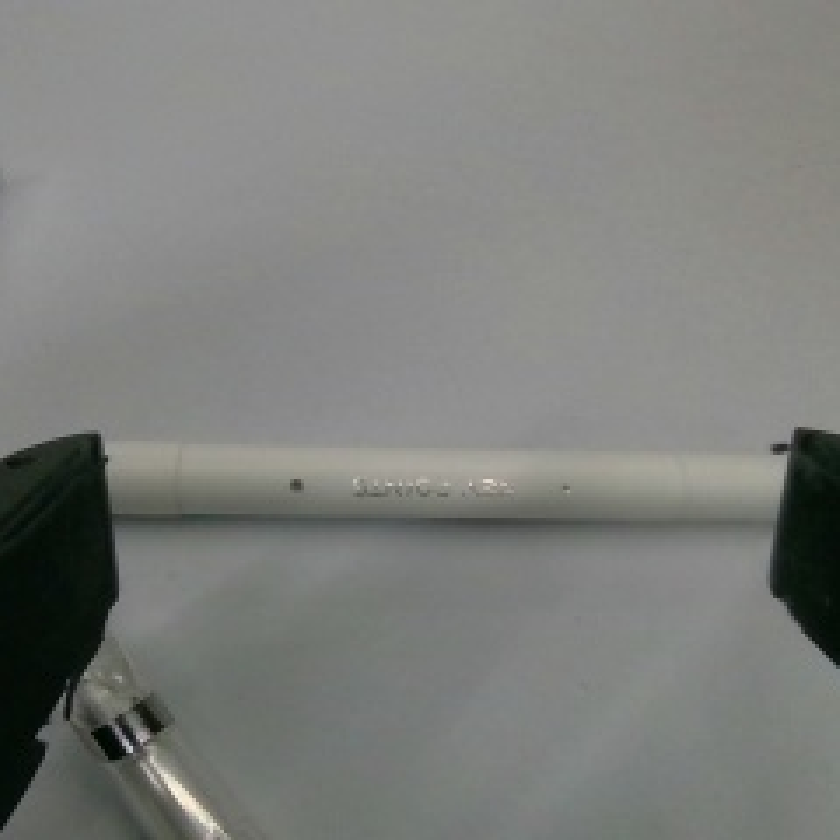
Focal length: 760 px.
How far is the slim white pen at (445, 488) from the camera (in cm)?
14.1
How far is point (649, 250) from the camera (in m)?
0.19
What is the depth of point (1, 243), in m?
0.17
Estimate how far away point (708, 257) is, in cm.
18.7
